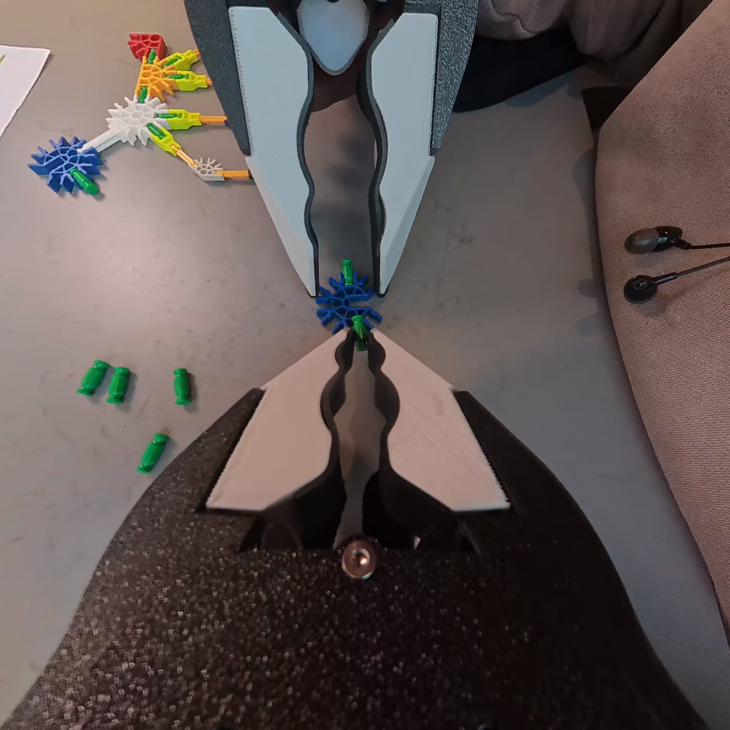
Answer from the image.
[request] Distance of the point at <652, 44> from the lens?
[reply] 21.3 centimetres
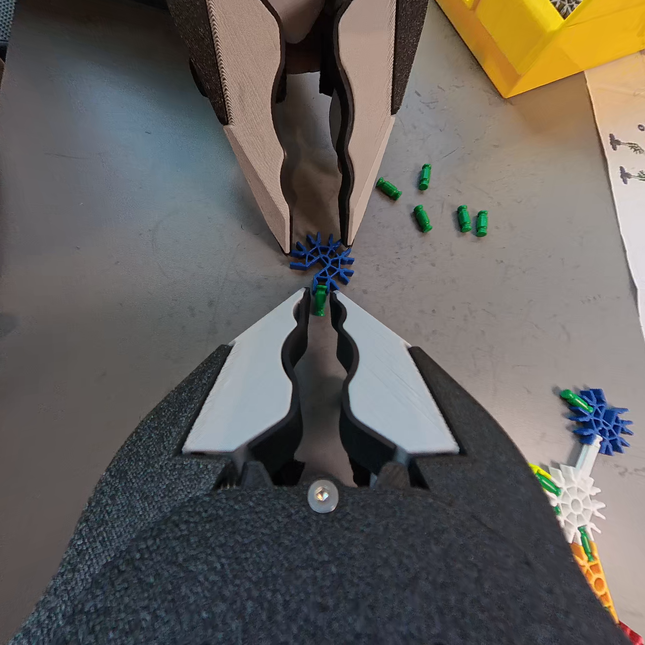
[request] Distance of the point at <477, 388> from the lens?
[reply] 16.2 centimetres
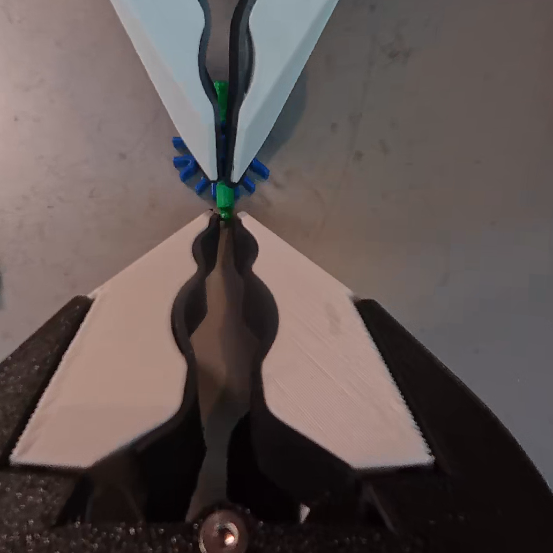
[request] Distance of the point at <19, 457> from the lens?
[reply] 6.2 centimetres
